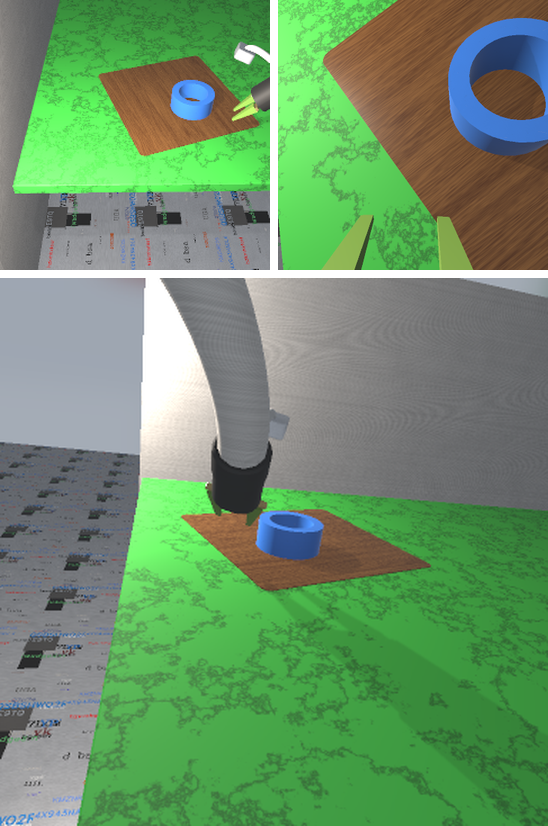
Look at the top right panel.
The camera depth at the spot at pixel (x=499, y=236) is 6.7 in.
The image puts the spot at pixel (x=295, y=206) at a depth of 8.6 in.
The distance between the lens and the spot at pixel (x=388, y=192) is 8.0 in.
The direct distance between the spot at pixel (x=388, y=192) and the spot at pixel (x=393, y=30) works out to 7.7 in.
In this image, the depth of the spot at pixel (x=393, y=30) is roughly 10.3 in.
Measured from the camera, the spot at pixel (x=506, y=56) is 7.7 in away.
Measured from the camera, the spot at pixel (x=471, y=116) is 6.2 in away.
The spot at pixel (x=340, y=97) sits 9.8 in from the camera.
